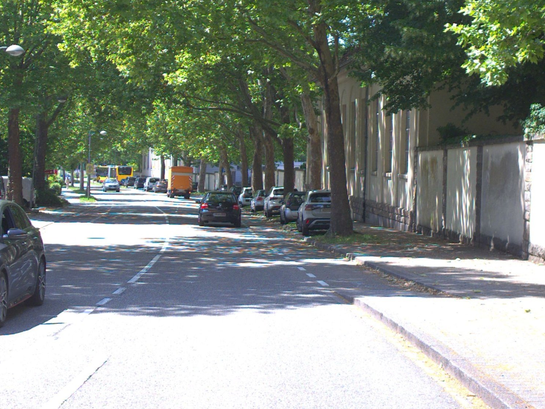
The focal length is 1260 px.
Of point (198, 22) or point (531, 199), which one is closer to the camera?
point (531, 199)

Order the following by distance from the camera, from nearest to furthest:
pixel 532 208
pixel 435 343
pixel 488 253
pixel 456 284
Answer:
pixel 435 343
pixel 456 284
pixel 532 208
pixel 488 253

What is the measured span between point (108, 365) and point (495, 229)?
21.7 metres

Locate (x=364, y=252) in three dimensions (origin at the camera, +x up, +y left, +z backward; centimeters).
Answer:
(-114, -220, -3042)

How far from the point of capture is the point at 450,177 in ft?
128

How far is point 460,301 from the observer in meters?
17.3

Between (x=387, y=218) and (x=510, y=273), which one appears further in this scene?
(x=387, y=218)

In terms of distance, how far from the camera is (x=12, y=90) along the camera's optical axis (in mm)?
55314

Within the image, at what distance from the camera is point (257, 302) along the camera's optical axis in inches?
696

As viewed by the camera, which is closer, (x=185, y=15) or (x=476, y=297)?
(x=476, y=297)

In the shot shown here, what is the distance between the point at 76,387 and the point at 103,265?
51.2 feet

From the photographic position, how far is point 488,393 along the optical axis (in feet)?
30.7

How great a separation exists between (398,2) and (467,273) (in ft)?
29.6

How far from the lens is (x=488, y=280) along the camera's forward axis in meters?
21.0

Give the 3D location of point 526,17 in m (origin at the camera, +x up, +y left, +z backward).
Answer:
(2.83, -3.86, -19.35)

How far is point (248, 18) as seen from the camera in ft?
112

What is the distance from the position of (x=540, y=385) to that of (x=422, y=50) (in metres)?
19.7

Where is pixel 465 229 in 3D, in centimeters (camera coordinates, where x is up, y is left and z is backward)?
(-71, -549, -3612)

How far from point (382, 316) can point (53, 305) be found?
4.48m

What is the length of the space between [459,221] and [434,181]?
4933 millimetres

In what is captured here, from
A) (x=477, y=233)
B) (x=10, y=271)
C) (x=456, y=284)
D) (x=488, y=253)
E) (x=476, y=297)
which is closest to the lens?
(x=10, y=271)

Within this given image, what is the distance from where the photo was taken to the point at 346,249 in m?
32.2

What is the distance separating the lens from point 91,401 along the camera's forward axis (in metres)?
9.15
